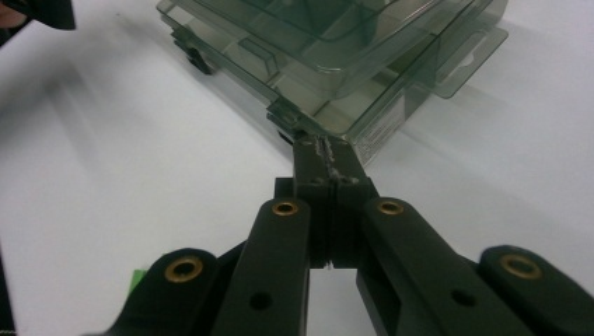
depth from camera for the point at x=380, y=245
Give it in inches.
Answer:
Approximately 2.6in
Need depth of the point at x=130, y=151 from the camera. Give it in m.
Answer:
Approximately 0.230m
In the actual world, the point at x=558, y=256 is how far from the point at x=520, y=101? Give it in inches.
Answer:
Approximately 3.0in
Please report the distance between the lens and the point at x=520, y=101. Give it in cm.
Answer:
Approximately 15.1cm
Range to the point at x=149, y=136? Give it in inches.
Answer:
Approximately 9.1in
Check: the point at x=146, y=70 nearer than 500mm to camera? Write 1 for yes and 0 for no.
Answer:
1
